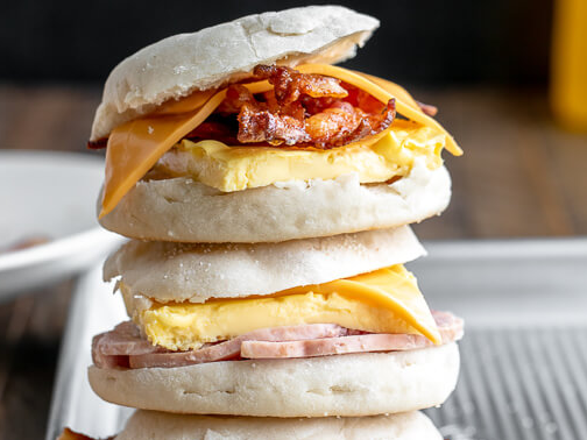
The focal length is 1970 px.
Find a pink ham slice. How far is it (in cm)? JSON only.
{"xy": [260, 346], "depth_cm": 48.0}
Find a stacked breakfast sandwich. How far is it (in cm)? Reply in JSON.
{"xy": [267, 290], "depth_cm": 48.3}
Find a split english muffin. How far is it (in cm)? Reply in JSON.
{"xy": [275, 328], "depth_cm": 48.6}
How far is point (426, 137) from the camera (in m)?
0.495
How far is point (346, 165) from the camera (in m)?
0.483
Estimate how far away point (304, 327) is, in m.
0.486
